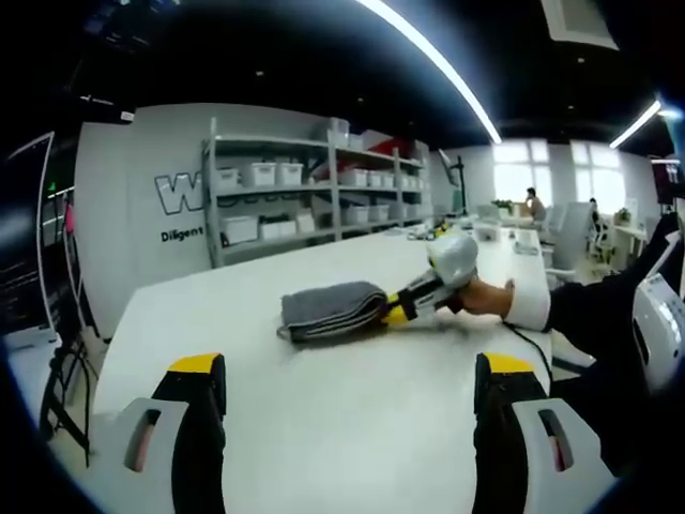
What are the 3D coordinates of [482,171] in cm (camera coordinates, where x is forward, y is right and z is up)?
(456.0, 330.2, 208.5)

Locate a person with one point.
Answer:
(530, 201)

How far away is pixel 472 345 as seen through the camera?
11.84 inches

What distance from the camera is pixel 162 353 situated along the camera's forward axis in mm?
297

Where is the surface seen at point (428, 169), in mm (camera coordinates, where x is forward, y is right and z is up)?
(4941, 1968, 2106)

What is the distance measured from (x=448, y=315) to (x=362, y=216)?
3.062 m

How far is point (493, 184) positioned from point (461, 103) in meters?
2.200

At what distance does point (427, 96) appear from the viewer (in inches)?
116.84

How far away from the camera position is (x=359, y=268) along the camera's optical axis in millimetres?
813

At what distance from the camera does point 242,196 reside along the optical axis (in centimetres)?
256.7

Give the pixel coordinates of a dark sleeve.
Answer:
[583, 311]

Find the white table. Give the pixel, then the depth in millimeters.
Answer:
[321, 428], 190 millimeters

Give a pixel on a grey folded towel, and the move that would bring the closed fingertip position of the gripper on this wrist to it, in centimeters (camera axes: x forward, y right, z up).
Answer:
(332, 308), offset (27.0, -2.3, -4.0)

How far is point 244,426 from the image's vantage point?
0.184 m

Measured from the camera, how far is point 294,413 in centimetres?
21.2

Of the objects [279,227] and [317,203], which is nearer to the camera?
[279,227]

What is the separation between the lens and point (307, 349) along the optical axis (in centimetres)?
34.7

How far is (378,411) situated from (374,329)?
0.194m

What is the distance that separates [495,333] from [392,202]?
427.9cm

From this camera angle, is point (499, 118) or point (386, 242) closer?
point (386, 242)

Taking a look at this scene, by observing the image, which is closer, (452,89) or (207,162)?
(207,162)
